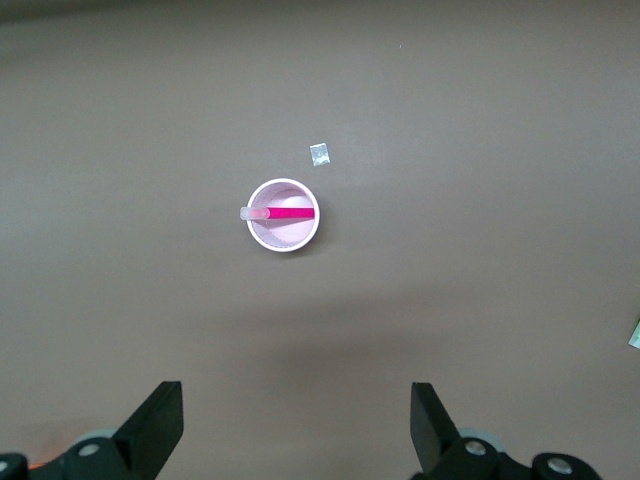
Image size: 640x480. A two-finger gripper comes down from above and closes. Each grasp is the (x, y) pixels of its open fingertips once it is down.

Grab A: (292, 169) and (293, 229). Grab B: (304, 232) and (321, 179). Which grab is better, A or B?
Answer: A

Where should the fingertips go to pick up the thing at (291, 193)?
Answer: [[280, 228], [296, 173]]

